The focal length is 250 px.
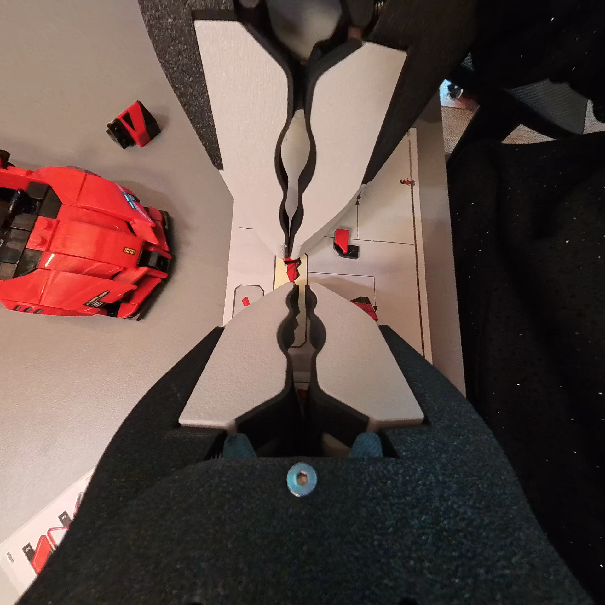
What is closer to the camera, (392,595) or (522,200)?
(392,595)

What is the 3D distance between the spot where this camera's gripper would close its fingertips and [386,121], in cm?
8.4

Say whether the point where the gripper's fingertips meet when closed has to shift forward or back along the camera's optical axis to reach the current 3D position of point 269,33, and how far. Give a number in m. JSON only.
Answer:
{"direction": "back", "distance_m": 0.061}

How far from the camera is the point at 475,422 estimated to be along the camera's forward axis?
6.3cm

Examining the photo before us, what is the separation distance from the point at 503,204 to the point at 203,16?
0.695ft

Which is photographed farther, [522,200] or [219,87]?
[522,200]

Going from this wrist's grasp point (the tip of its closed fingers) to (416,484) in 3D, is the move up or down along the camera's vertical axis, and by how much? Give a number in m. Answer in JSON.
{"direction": "down", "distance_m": 0.044}

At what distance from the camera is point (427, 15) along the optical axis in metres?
0.07

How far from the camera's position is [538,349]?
158 mm

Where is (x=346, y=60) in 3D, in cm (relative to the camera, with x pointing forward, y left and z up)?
(7.7, -1.3, 7.3)

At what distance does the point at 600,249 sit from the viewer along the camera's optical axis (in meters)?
0.14

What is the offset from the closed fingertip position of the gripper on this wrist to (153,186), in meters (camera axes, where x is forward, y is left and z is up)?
(0.008, 0.089, 0.061)

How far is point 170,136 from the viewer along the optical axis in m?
0.16

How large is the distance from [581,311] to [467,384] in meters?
0.07

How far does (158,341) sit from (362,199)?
15.4 cm

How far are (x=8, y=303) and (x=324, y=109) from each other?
0.15 meters

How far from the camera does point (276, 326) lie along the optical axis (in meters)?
0.10

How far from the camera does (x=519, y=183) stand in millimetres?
191

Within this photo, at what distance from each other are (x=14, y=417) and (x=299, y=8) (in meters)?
0.21

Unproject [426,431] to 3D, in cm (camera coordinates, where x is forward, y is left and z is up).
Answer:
(6.2, -3.0, -3.1)

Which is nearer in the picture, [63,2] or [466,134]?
[63,2]

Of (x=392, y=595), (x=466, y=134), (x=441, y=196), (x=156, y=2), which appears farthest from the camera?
(x=466, y=134)

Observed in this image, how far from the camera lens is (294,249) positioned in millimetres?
134

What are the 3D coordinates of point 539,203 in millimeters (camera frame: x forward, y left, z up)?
(177, -165, 69)

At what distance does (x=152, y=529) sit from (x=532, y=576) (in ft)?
0.20

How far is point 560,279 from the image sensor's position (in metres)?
0.15

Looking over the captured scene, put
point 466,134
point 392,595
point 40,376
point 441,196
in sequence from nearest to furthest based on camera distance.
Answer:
point 392,595 → point 40,376 → point 441,196 → point 466,134
